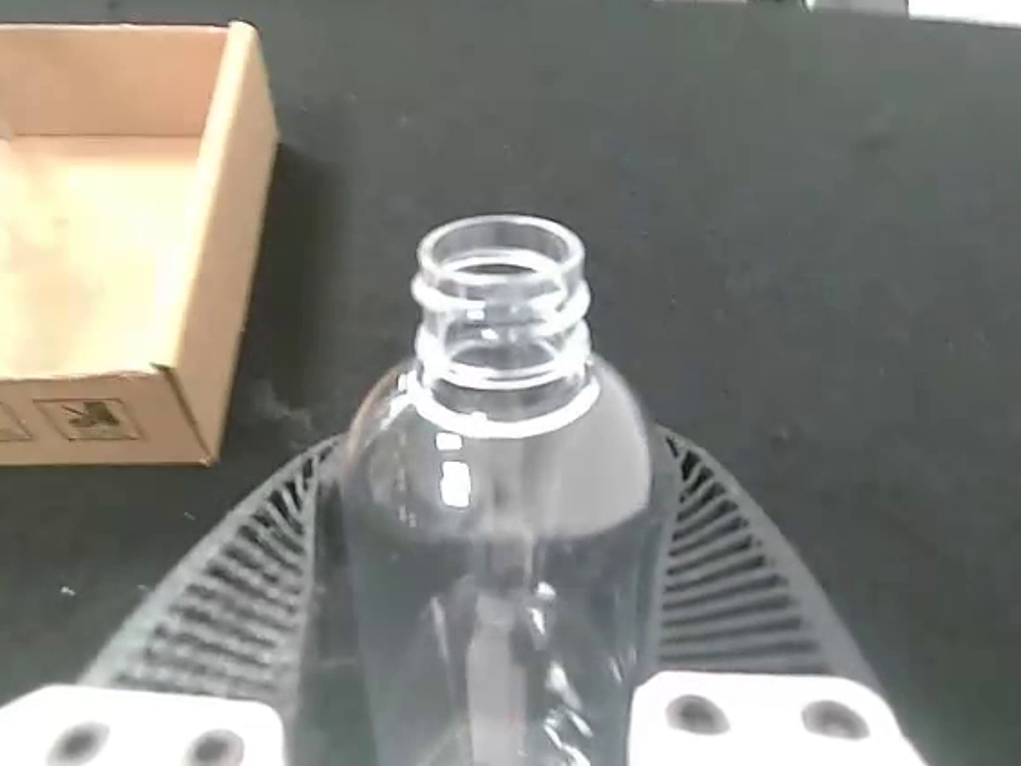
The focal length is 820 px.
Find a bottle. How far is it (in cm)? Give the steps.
Pixel: (505, 486)
Endpoints: (341, 490), (674, 490)
Size in pixels = 674 − 341 = 333 px
Actual size ≈ 4.4 cm
Depth = focal length × actual size / size in pixels = 820 × 4.4 / 333 = 10.8 cm
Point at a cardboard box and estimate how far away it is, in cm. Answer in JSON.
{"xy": [91, 236], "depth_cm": 29.7}
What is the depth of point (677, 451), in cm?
11.7
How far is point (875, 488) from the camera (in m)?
0.241
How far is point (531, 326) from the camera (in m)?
0.099
